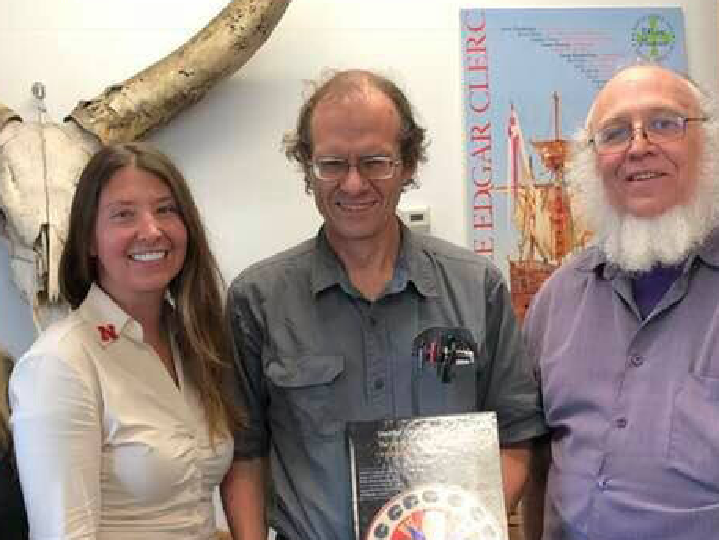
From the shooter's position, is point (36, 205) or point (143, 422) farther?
point (36, 205)

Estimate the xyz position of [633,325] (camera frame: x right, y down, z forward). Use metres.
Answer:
(0.45, 0.09, 1.68)

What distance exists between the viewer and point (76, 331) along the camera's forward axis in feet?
4.83

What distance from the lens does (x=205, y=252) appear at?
1625mm

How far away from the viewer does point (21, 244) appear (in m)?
2.22

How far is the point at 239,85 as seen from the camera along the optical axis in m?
2.58

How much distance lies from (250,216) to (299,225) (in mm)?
136

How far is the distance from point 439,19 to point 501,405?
1325 millimetres

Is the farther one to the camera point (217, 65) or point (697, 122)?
point (217, 65)

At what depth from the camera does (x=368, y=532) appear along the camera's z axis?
5.13 ft

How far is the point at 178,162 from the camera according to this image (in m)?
2.56

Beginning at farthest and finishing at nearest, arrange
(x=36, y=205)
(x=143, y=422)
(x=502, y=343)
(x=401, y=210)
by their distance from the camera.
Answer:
(x=401, y=210) → (x=36, y=205) → (x=502, y=343) → (x=143, y=422)

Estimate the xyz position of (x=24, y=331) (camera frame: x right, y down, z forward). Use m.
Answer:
(-0.86, 0.16, 2.52)

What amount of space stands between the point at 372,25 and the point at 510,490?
139 cm

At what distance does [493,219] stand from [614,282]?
1077mm

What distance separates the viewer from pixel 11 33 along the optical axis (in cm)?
243

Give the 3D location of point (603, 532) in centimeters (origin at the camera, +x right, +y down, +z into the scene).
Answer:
(38, 41, 163)

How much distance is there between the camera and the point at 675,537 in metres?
1.56

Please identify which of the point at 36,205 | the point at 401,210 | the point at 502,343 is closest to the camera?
the point at 502,343

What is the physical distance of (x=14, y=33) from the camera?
2428mm

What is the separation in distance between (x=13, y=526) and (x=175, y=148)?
4.20ft

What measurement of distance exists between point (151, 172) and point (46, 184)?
75 cm

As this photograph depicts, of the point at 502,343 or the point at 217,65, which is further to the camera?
the point at 217,65
